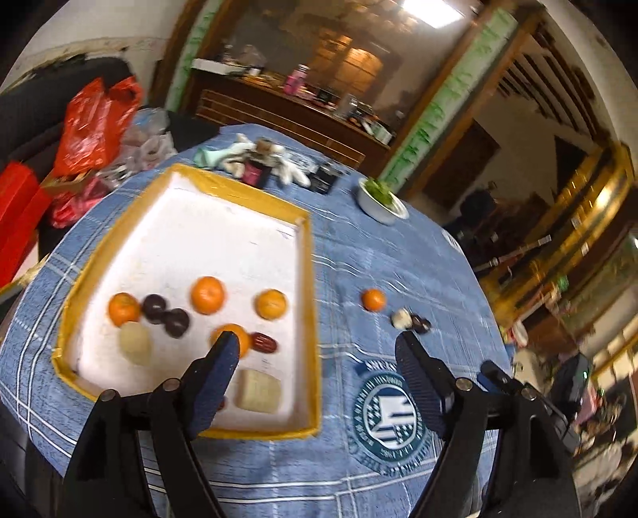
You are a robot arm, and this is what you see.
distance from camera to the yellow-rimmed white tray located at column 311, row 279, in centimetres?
28.6
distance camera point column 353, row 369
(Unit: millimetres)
263
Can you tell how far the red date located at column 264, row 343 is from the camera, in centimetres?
22.3
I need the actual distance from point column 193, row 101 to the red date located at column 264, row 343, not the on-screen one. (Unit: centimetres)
143.9
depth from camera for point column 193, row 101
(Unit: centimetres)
101.1
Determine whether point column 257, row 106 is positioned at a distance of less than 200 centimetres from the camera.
yep
